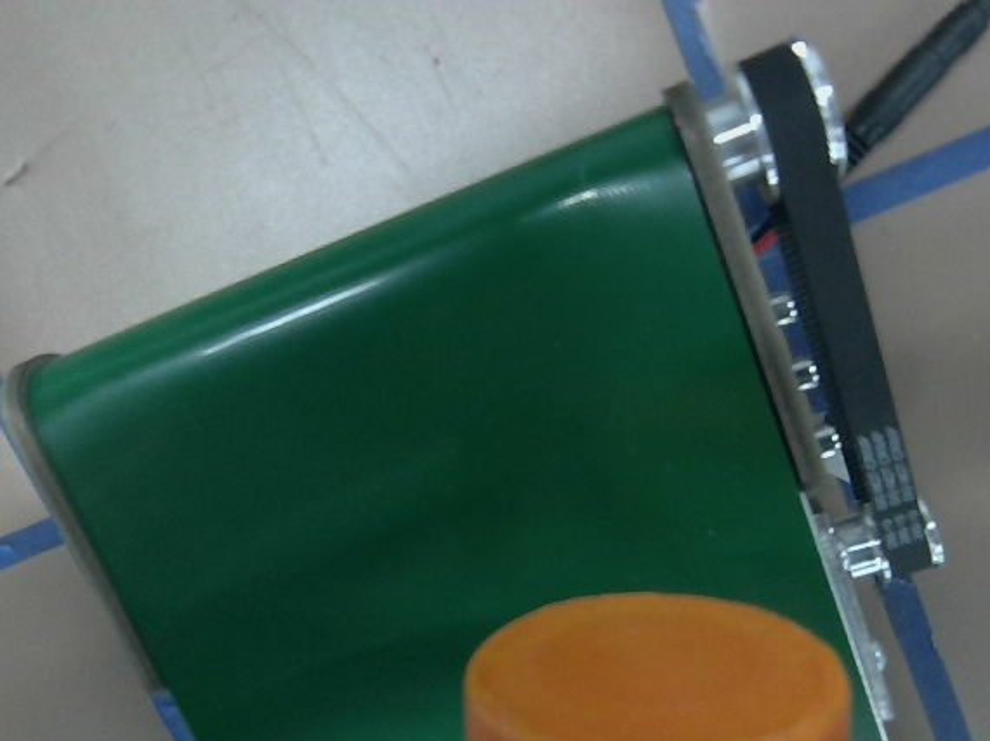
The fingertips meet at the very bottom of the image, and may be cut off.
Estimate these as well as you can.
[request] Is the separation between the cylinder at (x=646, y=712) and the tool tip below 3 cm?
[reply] no
